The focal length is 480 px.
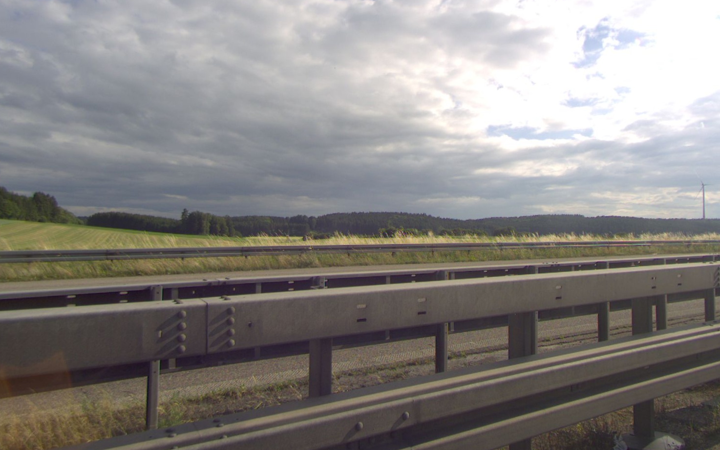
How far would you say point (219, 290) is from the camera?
1030 centimetres

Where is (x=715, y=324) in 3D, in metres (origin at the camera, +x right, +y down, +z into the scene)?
(6.03, 1.61, 8.25)

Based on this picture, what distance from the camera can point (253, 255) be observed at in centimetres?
1619

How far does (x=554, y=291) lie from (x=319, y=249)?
29.5ft

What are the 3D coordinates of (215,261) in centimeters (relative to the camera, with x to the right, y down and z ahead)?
(-464, 113, 1543)

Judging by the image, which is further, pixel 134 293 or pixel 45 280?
pixel 45 280

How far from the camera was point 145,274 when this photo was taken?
1303 centimetres

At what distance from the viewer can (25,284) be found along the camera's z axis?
34.8 feet

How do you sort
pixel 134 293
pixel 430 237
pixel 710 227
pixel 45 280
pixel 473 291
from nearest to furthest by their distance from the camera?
pixel 134 293
pixel 473 291
pixel 45 280
pixel 430 237
pixel 710 227

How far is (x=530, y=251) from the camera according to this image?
2278 centimetres

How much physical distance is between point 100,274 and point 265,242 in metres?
5.09

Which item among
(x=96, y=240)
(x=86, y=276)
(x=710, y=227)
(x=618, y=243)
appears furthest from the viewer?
(x=710, y=227)

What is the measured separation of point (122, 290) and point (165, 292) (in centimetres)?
91

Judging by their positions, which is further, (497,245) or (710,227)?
(710,227)

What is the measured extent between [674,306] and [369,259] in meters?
10.3

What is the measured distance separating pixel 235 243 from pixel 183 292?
19.9 feet

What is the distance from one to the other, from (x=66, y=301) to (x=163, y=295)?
5.49 ft

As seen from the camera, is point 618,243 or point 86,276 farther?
point 618,243

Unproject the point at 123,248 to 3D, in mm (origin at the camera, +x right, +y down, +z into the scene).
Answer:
(-7030, 671, 14259)

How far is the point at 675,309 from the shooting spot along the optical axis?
30.6ft

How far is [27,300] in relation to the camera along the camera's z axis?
8.78 meters

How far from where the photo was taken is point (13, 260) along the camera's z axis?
1269 cm

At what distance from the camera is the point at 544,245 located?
23.7 meters
